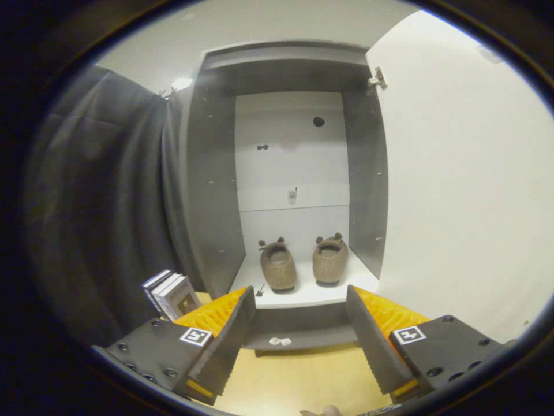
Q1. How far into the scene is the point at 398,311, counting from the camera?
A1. Around 81 mm.

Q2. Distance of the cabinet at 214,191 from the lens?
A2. 382 mm or so.

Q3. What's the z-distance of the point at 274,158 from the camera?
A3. Maybe 556 mm.

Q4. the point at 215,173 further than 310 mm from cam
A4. yes

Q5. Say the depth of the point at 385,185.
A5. Approximately 305 mm.

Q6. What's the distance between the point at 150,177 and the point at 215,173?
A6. Around 603 mm, point to point.

